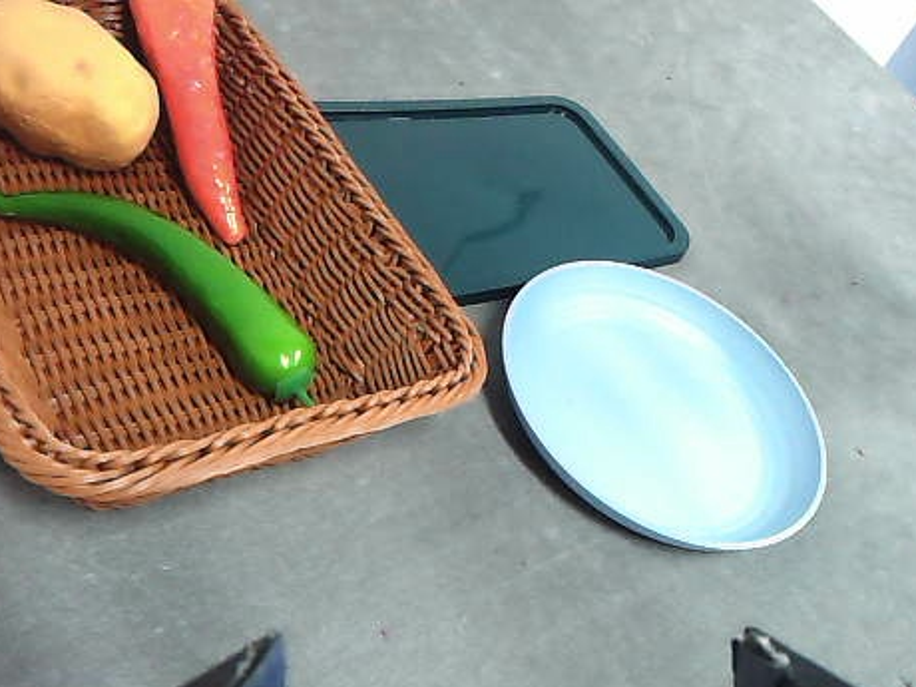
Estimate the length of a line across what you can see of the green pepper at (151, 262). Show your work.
Actual span ≈ 14.2 cm
Edges: (46, 192), (316, 372)
Span in pixels = √((316 - 46)² + (372 - 192)²) = 324 px
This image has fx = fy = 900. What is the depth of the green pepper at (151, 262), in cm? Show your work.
Depth = focal length × actual span / span in pixels = 900 × 14.2 / 324 = 39.4 cm
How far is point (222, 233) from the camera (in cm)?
43.5
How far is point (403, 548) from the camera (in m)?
0.396
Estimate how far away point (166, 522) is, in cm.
35.9
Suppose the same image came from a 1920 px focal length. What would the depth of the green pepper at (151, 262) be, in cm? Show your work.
Depth = focal length × actual span / span in pixels = 1920 × 14.2 / 324 = 84.1 cm
